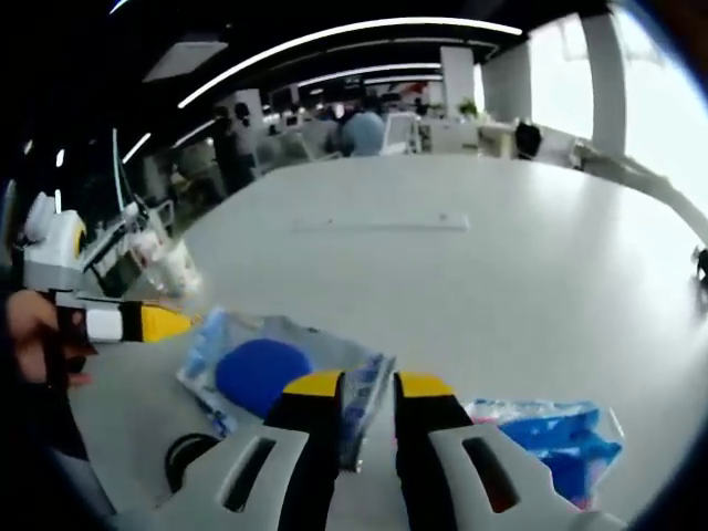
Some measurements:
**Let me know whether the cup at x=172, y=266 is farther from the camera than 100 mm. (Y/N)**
Y

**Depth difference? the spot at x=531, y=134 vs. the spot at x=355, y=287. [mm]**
approx. 1162 mm

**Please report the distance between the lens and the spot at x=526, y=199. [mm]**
approx. 408 mm

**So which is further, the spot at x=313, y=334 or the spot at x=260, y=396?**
the spot at x=313, y=334

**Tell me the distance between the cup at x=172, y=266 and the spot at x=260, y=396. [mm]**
approx. 256 mm

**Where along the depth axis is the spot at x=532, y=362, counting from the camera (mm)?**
approx. 157 mm

